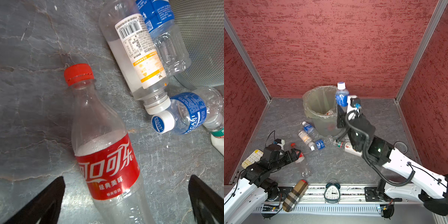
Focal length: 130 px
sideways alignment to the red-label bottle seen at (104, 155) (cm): left: 2.1
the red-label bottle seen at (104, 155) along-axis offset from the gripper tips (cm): 2.9
